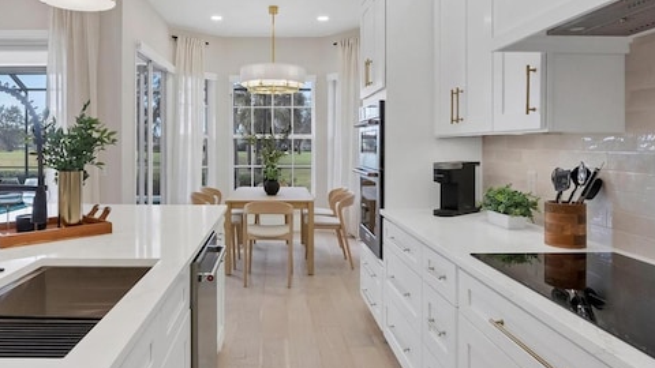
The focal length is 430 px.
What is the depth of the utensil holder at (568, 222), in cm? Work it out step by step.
Edges: (565, 202), (565, 248)
Actual size ≈ 18.6 cm
Apparent size = 248 - 202 = 46 px
Distance = focal length * actual size / apparent size = 430 * 18.6 / 46 = 173.9 cm
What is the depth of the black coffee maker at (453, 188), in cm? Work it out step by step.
Edges: (456, 161), (456, 216)
Actual size ≈ 32.8 cm
Apparent size = 216 - 161 = 55 px
Distance = focal length * actual size / apparent size = 430 * 32.8 / 55 = 256.4 cm
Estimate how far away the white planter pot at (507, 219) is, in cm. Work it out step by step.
Edges: (486, 216), (528, 223)
Actual size ≈ 20.8 cm
Apparent size = sqrt((528 - 486)^2 + (223 - 216)^2) = 43 px
Distance = focal length * actual size / apparent size = 430 * 20.8 / 43 = 208.0 cm
